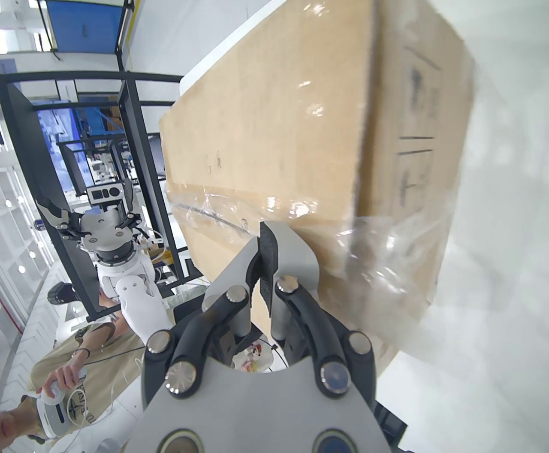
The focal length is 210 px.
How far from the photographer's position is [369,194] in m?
0.091

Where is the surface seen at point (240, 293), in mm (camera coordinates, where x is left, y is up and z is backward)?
(11, -26, -82)

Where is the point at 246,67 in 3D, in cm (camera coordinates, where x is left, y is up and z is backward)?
(1.3, 9.5, -11.8)

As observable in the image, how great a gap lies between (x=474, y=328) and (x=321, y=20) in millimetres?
293

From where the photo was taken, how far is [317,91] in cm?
8.9

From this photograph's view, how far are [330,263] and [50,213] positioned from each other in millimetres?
364

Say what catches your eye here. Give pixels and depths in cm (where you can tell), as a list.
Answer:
- box (279, 128): 11.3 cm
- clear tape (378, 256)

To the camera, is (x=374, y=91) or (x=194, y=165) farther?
(x=194, y=165)

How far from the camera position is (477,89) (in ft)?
0.475

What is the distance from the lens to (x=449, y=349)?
22.4 centimetres

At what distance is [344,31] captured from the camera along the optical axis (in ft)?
0.242

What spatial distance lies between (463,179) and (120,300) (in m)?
0.581

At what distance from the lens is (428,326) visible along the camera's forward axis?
23.7 cm

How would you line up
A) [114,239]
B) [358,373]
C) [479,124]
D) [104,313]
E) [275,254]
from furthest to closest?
[104,313] > [114,239] > [479,124] > [275,254] > [358,373]

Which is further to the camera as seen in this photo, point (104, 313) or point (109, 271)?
point (104, 313)

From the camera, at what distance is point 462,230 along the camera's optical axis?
0.605 feet

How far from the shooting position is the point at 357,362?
6.4 cm

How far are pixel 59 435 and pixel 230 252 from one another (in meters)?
1.009
